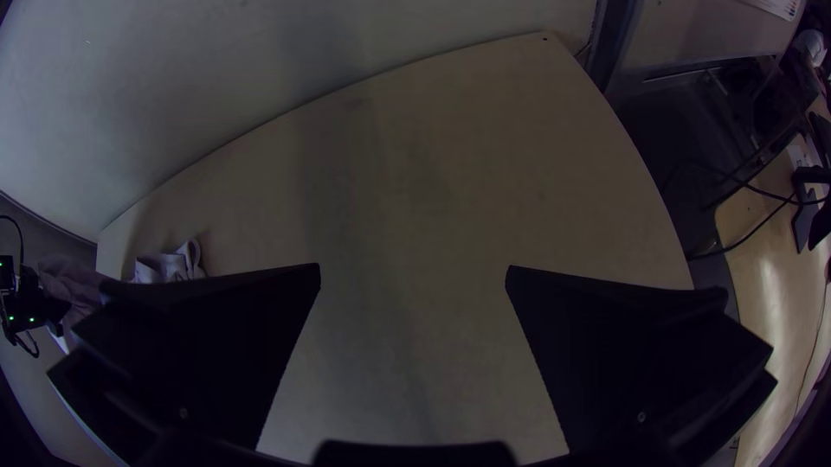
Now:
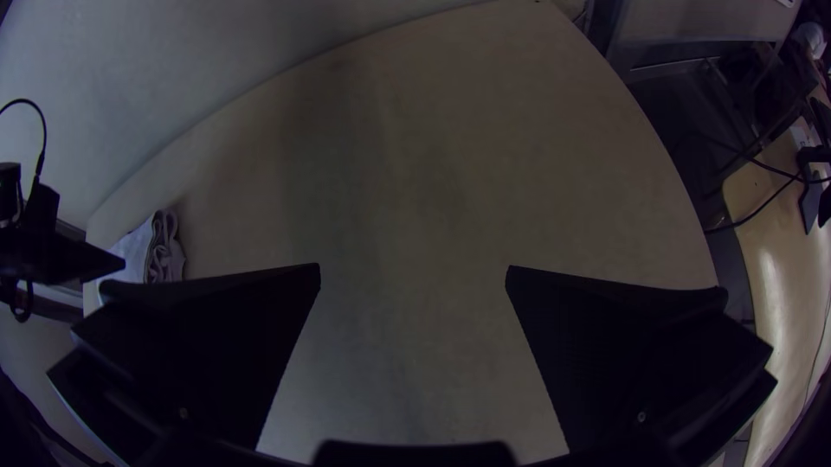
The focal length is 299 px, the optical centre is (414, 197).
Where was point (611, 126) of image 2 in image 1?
[608, 172]
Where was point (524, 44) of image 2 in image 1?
[531, 88]
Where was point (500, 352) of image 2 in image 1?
[502, 374]
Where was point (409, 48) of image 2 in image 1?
[422, 90]
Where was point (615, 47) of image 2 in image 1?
[617, 74]
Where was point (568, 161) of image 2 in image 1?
[567, 208]
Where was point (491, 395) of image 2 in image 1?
[494, 409]
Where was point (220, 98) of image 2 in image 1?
[235, 127]
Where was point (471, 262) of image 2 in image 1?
[479, 299]
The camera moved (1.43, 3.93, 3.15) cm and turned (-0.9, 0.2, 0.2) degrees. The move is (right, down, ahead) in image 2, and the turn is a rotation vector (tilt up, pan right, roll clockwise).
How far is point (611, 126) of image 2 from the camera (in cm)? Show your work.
Same point in image 1: (608, 172)
Lens distortion: too large to triangulate
Estimated depth ≈ 24.6 cm
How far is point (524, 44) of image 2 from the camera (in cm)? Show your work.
Same point in image 1: (531, 88)
Lens distortion: too large to triangulate
Estimated depth ≈ 30.4 cm
